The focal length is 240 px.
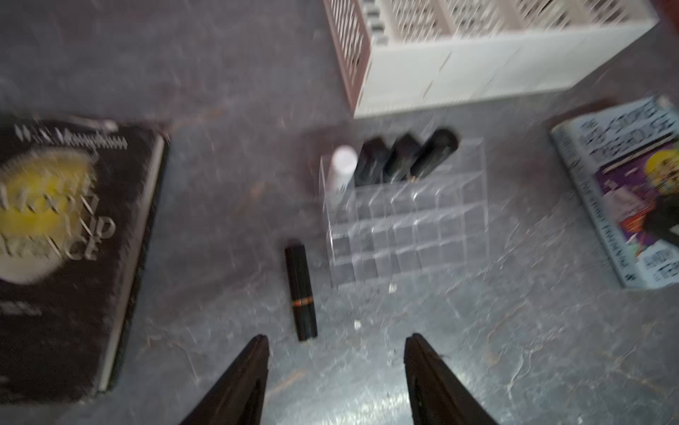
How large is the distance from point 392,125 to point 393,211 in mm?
101

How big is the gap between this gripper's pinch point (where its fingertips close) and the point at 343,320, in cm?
14.2

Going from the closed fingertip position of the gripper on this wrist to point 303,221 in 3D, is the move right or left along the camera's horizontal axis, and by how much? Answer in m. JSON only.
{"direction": "left", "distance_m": 0.034}

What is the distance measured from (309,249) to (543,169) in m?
0.306

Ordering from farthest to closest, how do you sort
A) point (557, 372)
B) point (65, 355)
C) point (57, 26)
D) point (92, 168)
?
point (57, 26)
point (557, 372)
point (92, 168)
point (65, 355)

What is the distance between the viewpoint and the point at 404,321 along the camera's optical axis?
0.771ft

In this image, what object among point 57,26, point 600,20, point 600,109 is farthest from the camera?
point 600,109

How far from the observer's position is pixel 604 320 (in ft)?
0.855

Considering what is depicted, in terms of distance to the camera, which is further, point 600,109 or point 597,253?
point 600,109

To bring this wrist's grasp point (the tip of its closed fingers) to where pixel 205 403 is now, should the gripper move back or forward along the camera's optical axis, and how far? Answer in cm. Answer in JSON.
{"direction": "back", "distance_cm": 3.2}

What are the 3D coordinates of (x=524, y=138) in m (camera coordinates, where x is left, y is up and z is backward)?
(-0.243, 0.088, -0.308)

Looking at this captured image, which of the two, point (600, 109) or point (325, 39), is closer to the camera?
point (325, 39)

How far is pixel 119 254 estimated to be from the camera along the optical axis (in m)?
0.199

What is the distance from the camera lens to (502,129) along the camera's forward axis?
1.008ft

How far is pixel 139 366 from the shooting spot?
0.200 meters

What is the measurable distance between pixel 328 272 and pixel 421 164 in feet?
0.423

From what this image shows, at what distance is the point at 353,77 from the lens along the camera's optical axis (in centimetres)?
26.3

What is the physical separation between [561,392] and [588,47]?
0.345m

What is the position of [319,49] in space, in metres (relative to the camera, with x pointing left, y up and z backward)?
(0.022, 0.192, -0.303)

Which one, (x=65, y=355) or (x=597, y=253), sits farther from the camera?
(x=597, y=253)

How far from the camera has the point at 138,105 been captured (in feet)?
0.840

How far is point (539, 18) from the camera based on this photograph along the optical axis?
28.8 cm

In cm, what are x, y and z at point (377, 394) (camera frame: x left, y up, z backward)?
(-3.7, -15.6, -21.7)

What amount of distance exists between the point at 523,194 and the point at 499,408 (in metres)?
0.216

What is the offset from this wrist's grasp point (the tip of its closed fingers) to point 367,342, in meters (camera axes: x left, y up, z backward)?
(-0.029, -0.066, -0.131)

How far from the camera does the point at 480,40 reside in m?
0.218

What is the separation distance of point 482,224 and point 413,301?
0.117 meters
